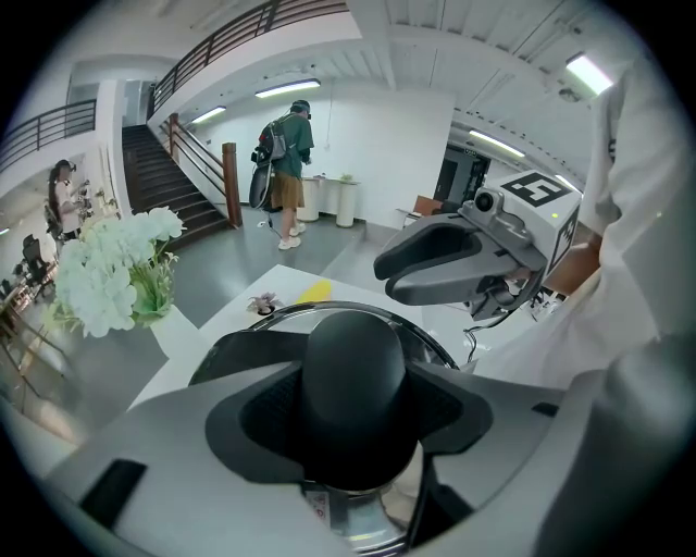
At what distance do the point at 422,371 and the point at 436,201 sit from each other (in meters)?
2.946

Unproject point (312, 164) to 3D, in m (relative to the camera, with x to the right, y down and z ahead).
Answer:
(-0.719, -2.187, 2.663)

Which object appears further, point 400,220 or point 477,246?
point 400,220

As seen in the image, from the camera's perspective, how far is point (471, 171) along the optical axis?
13.531 feet

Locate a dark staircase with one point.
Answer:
(164, 173)

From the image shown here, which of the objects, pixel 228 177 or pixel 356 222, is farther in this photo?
pixel 356 222

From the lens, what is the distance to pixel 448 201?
5.826ft

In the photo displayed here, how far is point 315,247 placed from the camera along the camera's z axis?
78.33 inches

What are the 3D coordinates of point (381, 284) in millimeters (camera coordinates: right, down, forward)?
(367, 38, 1985)

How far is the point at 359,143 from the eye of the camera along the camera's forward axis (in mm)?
2283

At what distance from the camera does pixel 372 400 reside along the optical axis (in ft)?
0.258

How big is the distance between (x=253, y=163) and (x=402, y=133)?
121.55 inches

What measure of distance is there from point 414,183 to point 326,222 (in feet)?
5.452

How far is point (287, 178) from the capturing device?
5.081 ft

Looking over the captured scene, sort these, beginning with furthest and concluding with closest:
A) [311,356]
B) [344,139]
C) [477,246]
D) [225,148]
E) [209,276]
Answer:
1. [344,139]
2. [225,148]
3. [209,276]
4. [477,246]
5. [311,356]

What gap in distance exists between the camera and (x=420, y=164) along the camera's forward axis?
2235 millimetres

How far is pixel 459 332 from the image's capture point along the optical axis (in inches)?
60.06

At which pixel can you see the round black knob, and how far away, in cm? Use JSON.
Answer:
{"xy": [357, 364], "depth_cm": 9.3}

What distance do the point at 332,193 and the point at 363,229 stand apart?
3.027 feet
